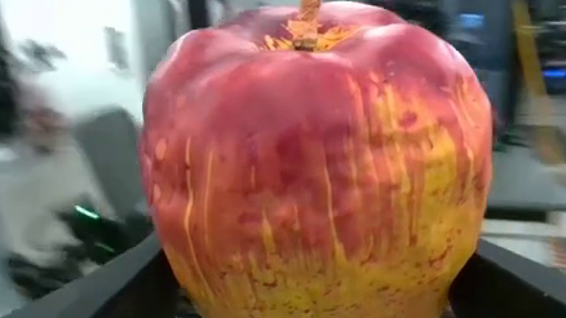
From the camera, how far is the spot at (477, 109)?
=> The camera is 0.079 m from the spot at (477, 109).
From the camera, how far is the spot at (124, 146)?
=> The camera is 1.683 m from the spot at (124, 146).
From the camera, how far is the spot at (396, 105)?
=> The camera is 0.071 m from the spot at (396, 105).
From the camera, how far is the spot at (262, 32)?
=> The camera is 0.088 m from the spot at (262, 32).
From the camera, how far is the spot at (273, 102)?
=> The camera is 0.068 m from the spot at (273, 102).
From the camera, how far is the spot at (383, 255)?
=> The camera is 0.075 m from the spot at (383, 255).
how far away is the spot at (555, 56) from the camera in this shot
=> Looks like 4.862 m.
Measure the straight-line distance from the spot at (477, 109) to the spot at (555, 56).
=> Straight line: 5.809 m.
